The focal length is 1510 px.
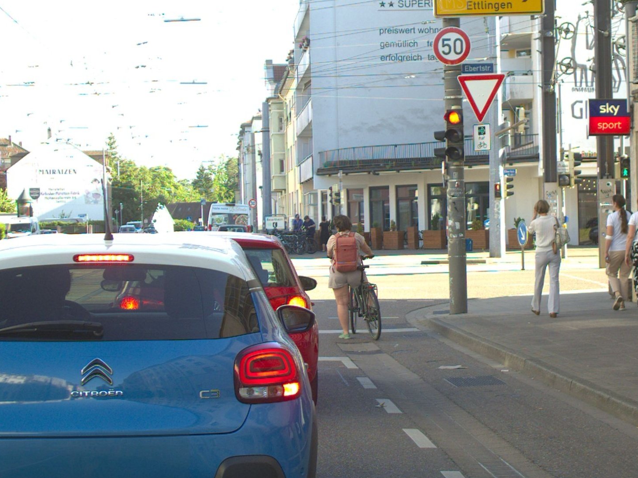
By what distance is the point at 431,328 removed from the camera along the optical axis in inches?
851

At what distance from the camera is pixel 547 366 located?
14.6 meters

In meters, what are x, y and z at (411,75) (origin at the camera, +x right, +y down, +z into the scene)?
(4.57, -7.99, 74.08)

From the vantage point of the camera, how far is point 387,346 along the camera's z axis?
19.3 metres

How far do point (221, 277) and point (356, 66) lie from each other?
68.4 m

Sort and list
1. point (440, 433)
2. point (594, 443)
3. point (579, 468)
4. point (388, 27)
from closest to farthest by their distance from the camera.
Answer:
point (579, 468)
point (594, 443)
point (440, 433)
point (388, 27)

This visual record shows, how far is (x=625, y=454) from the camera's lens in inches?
382

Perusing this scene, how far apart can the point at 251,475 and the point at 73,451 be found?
0.66 m

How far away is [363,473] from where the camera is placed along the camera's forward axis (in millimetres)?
9274

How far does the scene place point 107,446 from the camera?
18.3ft

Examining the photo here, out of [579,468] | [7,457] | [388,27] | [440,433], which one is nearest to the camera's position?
[7,457]

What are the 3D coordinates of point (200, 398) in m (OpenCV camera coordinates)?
(-0.44, 0.59, 5.63)

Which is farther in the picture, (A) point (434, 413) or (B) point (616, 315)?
(B) point (616, 315)

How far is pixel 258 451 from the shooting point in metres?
5.62

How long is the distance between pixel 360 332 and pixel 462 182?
4994 cm

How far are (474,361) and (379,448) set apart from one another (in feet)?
20.5

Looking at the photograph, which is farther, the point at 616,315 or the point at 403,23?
the point at 403,23

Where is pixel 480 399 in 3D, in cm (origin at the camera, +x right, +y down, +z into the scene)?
(141, 139, 1310)

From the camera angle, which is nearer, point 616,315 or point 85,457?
point 85,457

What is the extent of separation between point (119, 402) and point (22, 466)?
0.42m

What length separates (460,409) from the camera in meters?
12.7

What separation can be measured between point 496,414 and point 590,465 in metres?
2.65

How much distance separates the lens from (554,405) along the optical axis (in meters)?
12.4
